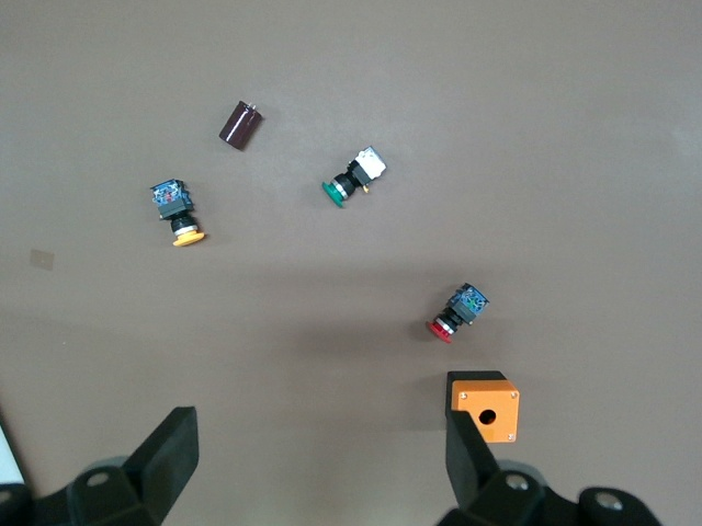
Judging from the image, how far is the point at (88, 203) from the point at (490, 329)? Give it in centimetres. 55.5 centimetres
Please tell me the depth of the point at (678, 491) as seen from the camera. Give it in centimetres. 62.3 centimetres
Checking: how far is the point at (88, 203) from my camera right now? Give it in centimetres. 54.2 centimetres
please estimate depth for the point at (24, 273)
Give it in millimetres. 556 millimetres
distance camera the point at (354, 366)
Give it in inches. 23.0 inches
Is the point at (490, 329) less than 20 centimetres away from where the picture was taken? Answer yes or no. no
